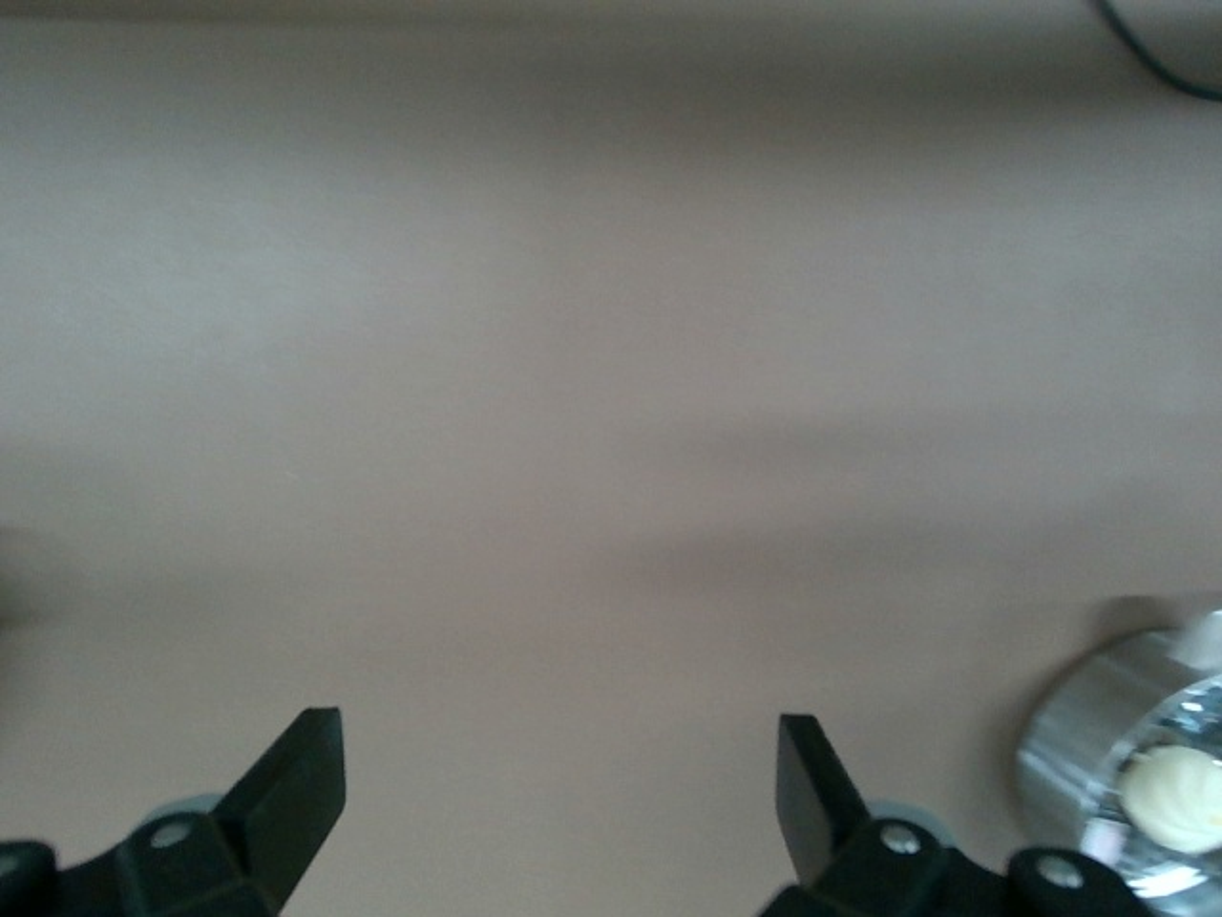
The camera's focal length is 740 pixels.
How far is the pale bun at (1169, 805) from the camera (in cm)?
55.3
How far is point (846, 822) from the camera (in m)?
0.113
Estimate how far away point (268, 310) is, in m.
0.487
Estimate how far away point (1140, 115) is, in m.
0.516
